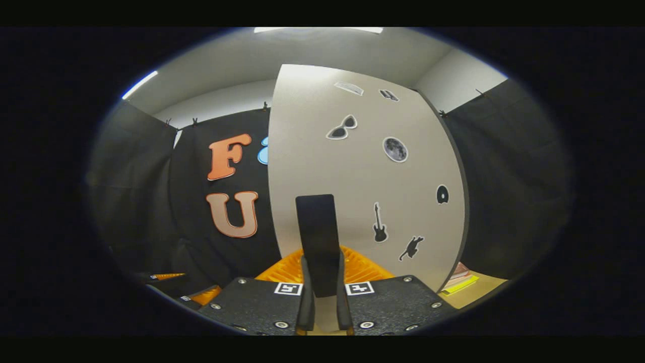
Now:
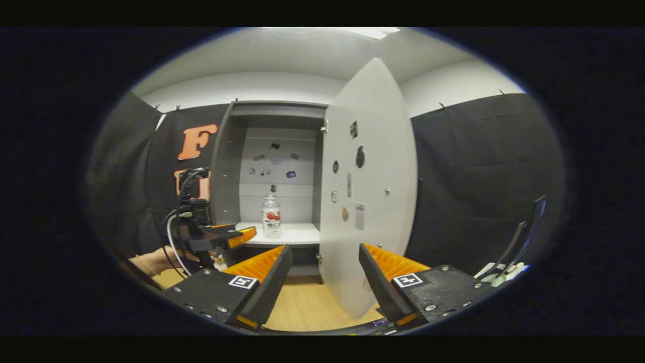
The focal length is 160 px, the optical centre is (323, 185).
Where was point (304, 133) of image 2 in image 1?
hidden
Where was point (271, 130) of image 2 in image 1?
hidden
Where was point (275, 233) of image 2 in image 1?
hidden
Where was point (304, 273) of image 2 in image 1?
hidden
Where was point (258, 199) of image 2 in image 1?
hidden
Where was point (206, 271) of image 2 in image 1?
on the gripper
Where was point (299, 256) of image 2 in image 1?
hidden
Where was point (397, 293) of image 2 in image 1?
on the gripper
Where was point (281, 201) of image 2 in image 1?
hidden
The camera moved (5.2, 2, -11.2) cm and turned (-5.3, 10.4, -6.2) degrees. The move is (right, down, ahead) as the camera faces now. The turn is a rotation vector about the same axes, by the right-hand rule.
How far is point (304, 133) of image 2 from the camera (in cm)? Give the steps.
Match in image 1: hidden, so can't triangulate
Depth by eye: about 93.6 cm
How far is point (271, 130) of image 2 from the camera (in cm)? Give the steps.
Match in image 1: hidden, so can't triangulate
Depth by eye: about 84.6 cm
